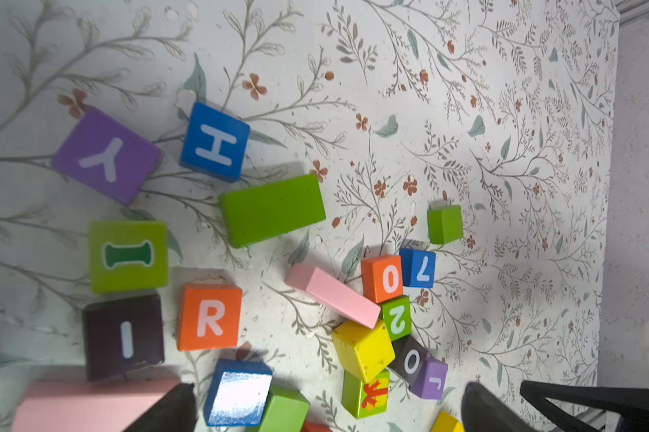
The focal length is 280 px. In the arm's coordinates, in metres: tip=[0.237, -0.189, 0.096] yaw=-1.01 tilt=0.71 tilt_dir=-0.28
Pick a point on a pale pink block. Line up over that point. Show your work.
Pale pink block: pixel (308, 278)
Spot straight below the gripper: (255, 324)
Offset right in the picture ≈ 0.023 m
Offset up in the picture ≈ 0.028 m
Picture right, in the arm's axes = (cos(yaw), sin(yaw)) = (cos(-1.01), sin(-1.01)) = (0.532, -0.847)
Picture up, in the arm's axes = (-sin(yaw), cos(yaw)) = (0.847, 0.532)
Move = offset right * picture right + offset up * picture up = 0.023 * (0.532, -0.847) + 0.028 * (0.847, 0.532) = (0.036, -0.005) m
Goal = tip + move = (0.237, -0.189) + (0.036, -0.005) = (0.273, -0.194) m
Length of the move = sqrt(0.036^2 + (-0.005)^2) = 0.036 m
Lined up to begin with (within 0.02 m)? 0.036 >= 0.02, so no
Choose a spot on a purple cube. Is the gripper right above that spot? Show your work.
Purple cube: pixel (428, 386)
Spot straight below the gripper: (255, 324)
Offset right in the picture ≈ 0.141 m
Offset up in the picture ≈ -0.069 m
Picture right, in the arm's axes = (cos(yaw), sin(yaw)) = (cos(-1.01), sin(-1.01)) = (0.532, -0.847)
Picture up, in the arm's axes = (-sin(yaw), cos(yaw)) = (0.847, 0.532)
Move = offset right * picture right + offset up * picture up = 0.141 * (0.532, -0.847) + (-0.069) * (0.847, 0.532) = (0.017, -0.156) m
Goal = tip + move = (0.237, -0.189) + (0.017, -0.156) = (0.254, -0.345) m
Length of the move = sqrt(0.017^2 + (-0.156)^2) = 0.157 m
Lined up (within 0.02 m)? 0.157 >= 0.02, so no
